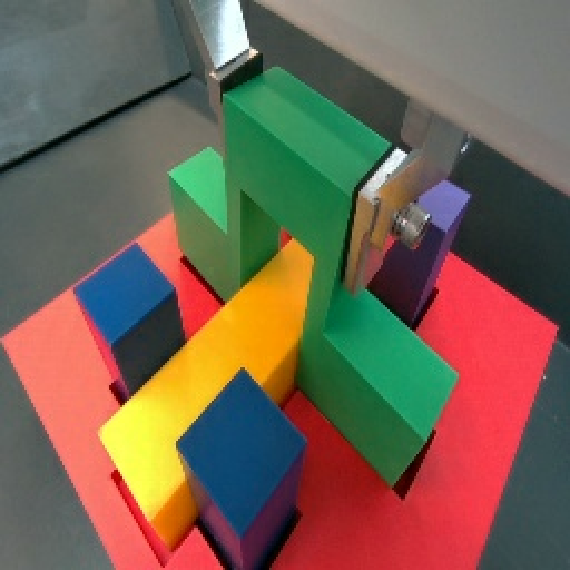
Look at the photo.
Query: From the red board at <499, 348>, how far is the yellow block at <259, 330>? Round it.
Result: 14 centimeters.
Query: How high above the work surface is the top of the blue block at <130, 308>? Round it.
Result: 11 centimeters.
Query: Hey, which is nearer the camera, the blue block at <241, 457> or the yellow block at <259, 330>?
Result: The blue block.
